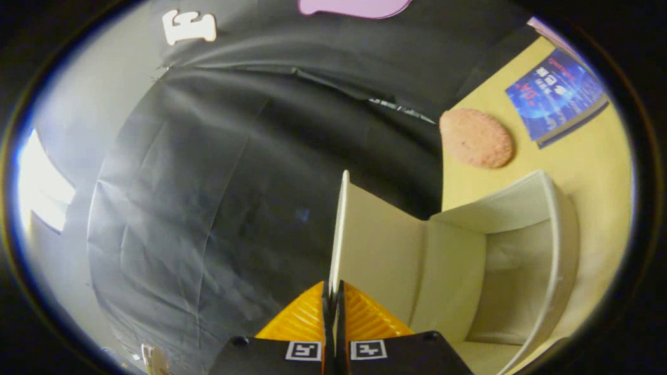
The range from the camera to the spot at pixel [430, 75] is 54.3 centimetres.
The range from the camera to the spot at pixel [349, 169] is 62.9 centimetres.
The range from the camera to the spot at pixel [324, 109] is 65.8 centimetres.
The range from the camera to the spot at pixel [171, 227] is 51.8 centimetres.
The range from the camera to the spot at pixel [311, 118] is 65.6 centimetres.
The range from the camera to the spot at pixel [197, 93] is 62.9 centimetres.
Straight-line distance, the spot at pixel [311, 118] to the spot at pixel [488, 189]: 56.5 centimetres.
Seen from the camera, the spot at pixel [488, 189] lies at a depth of 36.4 centimetres.
